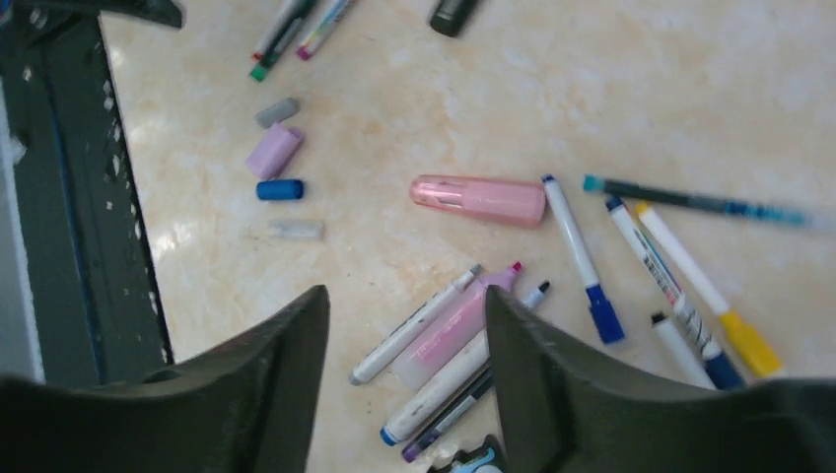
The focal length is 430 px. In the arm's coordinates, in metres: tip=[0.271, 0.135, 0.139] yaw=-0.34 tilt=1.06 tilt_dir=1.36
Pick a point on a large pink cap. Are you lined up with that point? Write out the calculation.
Large pink cap: pixel (478, 198)
Going straight down, the gripper lands at: (453, 306)
Error right in the picture ≈ 0.018 m
Error up in the picture ≈ 0.067 m
Picture right, in the arm's axes = (cos(yaw), sin(yaw)) = (cos(-0.34), sin(-0.34)) = (0.943, -0.333)
Picture up, in the arm's axes = (-sin(yaw), cos(yaw)) = (0.333, 0.943)
Move = error right * picture right + error up * picture up = 0.018 * (0.943, -0.333) + 0.067 * (0.333, 0.943) = (0.039, 0.057) m
Goal = tip + move = (0.271, 0.135) + (0.039, 0.057) = (0.310, 0.192) m
Distance to move = sqrt(0.039^2 + 0.057^2) = 0.069 m
Lined up (within 0.02 m)? 0.069 >= 0.02, so no
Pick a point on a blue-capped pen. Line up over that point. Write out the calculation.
Blue-capped pen: pixel (583, 261)
Going straight down, the gripper lands at: (453, 306)
Error right in the picture ≈ 0.078 m
Error up in the picture ≈ 0.026 m
Picture right, in the arm's axes = (cos(yaw), sin(yaw)) = (cos(-0.34), sin(-0.34)) = (0.943, -0.333)
Picture up, in the arm's axes = (-sin(yaw), cos(yaw)) = (0.333, 0.943)
Move = error right * picture right + error up * picture up = 0.078 * (0.943, -0.333) + 0.026 * (0.333, 0.943) = (0.082, -0.001) m
Goal = tip + move = (0.271, 0.135) + (0.082, -0.001) = (0.353, 0.134) m
Distance to move = sqrt(0.082^2 + (-0.001)^2) = 0.082 m
Lined up before moving (within 0.02 m)? 0.082 >= 0.02, so no
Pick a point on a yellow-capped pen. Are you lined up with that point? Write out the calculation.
Yellow-capped pen: pixel (705, 290)
Going straight down, the gripper lands at: (453, 306)
Error right in the picture ≈ 0.142 m
Error up in the picture ≈ 0.009 m
Picture right, in the arm's axes = (cos(yaw), sin(yaw)) = (cos(-0.34), sin(-0.34)) = (0.943, -0.333)
Picture up, in the arm's axes = (-sin(yaw), cos(yaw)) = (0.333, 0.943)
Move = error right * picture right + error up * picture up = 0.142 * (0.943, -0.333) + 0.009 * (0.333, 0.943) = (0.137, -0.039) m
Goal = tip + move = (0.271, 0.135) + (0.137, -0.039) = (0.408, 0.096) m
Distance to move = sqrt(0.137^2 + (-0.039)^2) = 0.142 m
Lined up (within 0.02 m)? 0.142 >= 0.02, so no
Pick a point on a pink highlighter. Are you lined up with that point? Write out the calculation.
Pink highlighter: pixel (449, 330)
Going straight down, the gripper lands at: (453, 306)
Error right in the picture ≈ -0.002 m
Error up in the picture ≈ -0.015 m
Picture right, in the arm's axes = (cos(yaw), sin(yaw)) = (cos(-0.34), sin(-0.34)) = (0.943, -0.333)
Picture up, in the arm's axes = (-sin(yaw), cos(yaw)) = (0.333, 0.943)
Move = error right * picture right + error up * picture up = -0.002 * (0.943, -0.333) + (-0.015) * (0.333, 0.943) = (-0.007, -0.013) m
Goal = tip + move = (0.271, 0.135) + (-0.007, -0.013) = (0.264, 0.122) m
Distance to move = sqrt((-0.007)^2 + (-0.013)^2) = 0.015 m
Lined up (within 0.02 m)? 0.015 < 0.02, so yes
